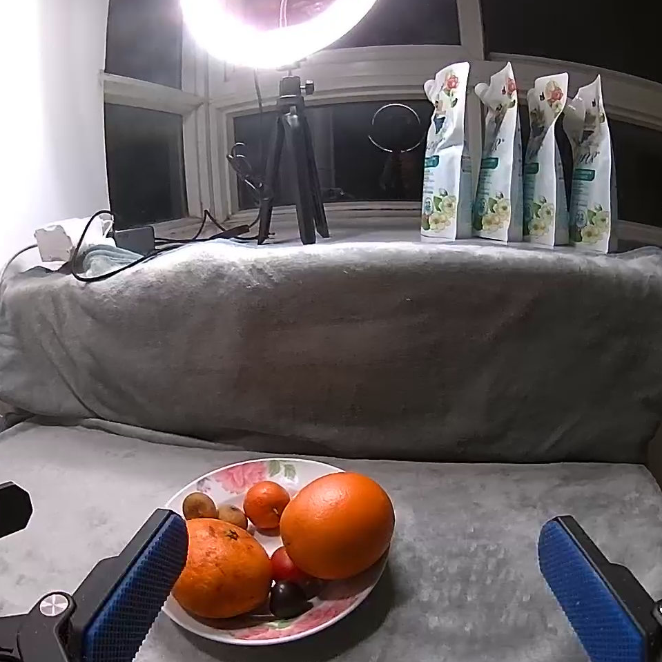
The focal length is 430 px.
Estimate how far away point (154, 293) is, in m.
0.371
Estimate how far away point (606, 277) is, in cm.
30.5
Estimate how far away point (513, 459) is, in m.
0.388
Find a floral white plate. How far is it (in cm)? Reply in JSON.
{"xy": [225, 484], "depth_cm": 34.0}
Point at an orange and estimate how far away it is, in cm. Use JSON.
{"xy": [340, 521], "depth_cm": 23.1}
